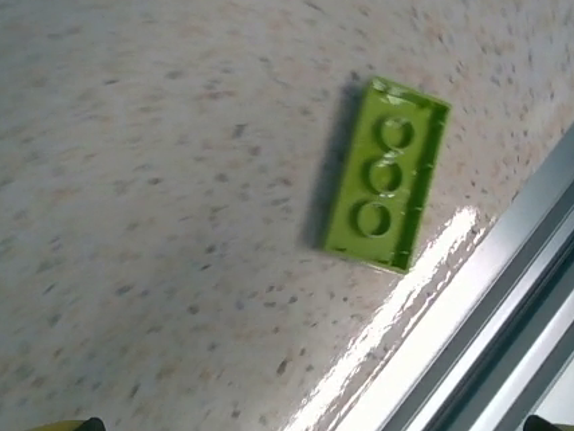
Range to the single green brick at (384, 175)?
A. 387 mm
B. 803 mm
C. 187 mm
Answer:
C. 187 mm
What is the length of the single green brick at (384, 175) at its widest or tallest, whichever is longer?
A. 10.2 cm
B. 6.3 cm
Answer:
B. 6.3 cm
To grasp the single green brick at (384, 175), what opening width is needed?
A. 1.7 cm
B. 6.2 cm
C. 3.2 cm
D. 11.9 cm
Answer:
C. 3.2 cm
